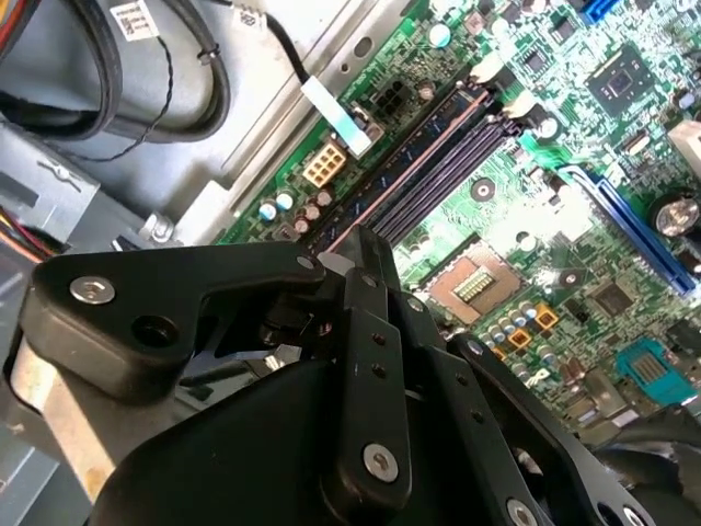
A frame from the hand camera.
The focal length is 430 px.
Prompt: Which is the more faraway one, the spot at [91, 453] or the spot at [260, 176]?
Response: The spot at [260, 176].

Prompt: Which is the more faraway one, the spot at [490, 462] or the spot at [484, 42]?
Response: The spot at [484, 42].

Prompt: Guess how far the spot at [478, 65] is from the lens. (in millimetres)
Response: 171 mm.

